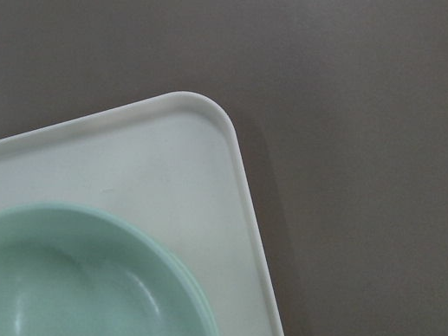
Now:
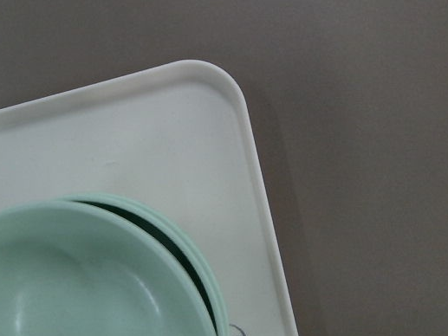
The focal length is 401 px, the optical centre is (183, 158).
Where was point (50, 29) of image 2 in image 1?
[48, 62]
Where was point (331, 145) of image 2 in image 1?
[316, 171]
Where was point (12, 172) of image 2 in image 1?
[13, 199]
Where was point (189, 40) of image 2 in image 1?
[180, 72]
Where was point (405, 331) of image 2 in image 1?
out of view
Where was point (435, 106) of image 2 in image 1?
[412, 133]
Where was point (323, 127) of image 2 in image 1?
[308, 154]
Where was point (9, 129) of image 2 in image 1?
[9, 157]
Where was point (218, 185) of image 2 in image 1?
[211, 210]
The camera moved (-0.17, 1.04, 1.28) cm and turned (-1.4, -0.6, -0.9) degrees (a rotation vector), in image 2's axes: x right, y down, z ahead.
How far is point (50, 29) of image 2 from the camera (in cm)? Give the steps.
Match in image 1: (48, 62)
Lens distortion: small
With the camera's turn undone = (48, 62) rotated by (1.4, 0.6, 0.9) degrees = (53, 50)
Disparity in y = 50 - 29 = 21 px
Pixels from centre = 50 - 158 = -108 px
Depth = (focal length × move down - pixels from centre × move ahead) / disparity = (401 × 1.04 - (-108) × 1.28) / 21 = (417.04 - (-138.24)) / 21 = 555.28 / 21 = 26.4 cm
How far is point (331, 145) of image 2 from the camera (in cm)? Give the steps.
Match in image 1: (316, 171)
Lens distortion: small
With the camera's turn undone = (316, 171) rotated by (1.4, 0.6, 0.9) degrees = (320, 163)
Disparity in y = 163 - 145 = 18 px
Pixels from centre = 163 - 158 = 5 px
Depth = (focal length × move down - pixels from centre × move ahead) / disparity = (401 × 1.04 - 5 × 1.28) / 18 = (417.04 - 6.4) / 18 = 410.64 / 18 = 22.8 cm
